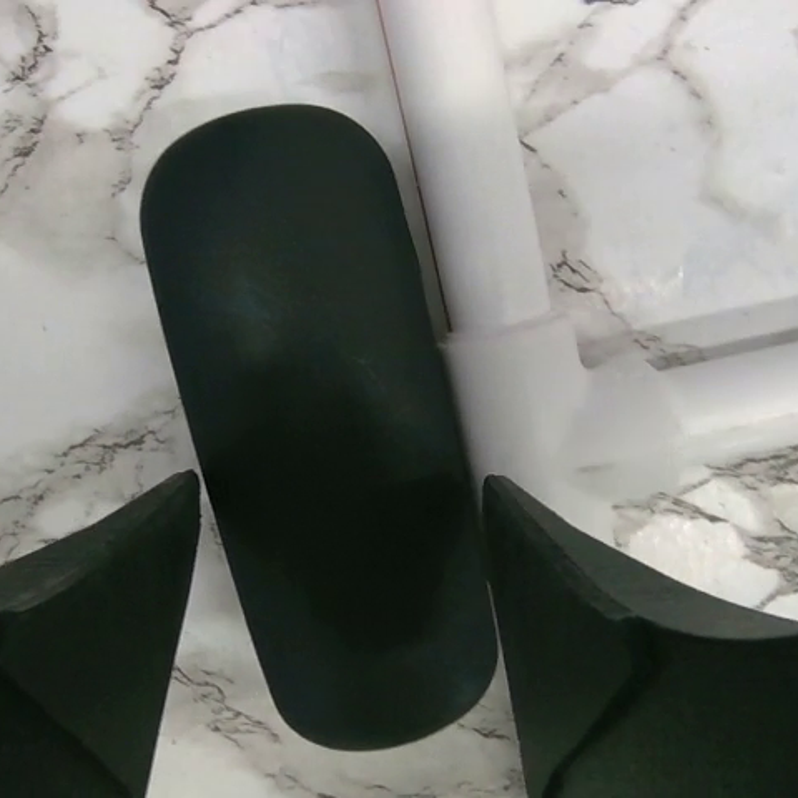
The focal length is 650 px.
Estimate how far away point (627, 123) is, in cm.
16.9
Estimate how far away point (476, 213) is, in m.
0.147
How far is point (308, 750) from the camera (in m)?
0.201
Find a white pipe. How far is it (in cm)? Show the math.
Location: (448, 65)
Edge pixels: (416, 169), (519, 147)
Size in the image = sqrt((519 - 416)**2 + (169 - 147)**2) = 105 px
True size ~ 2.4 cm
Depth = focal length * true size / size in the image = 650 * 2.4 / 105 = 14.9 cm
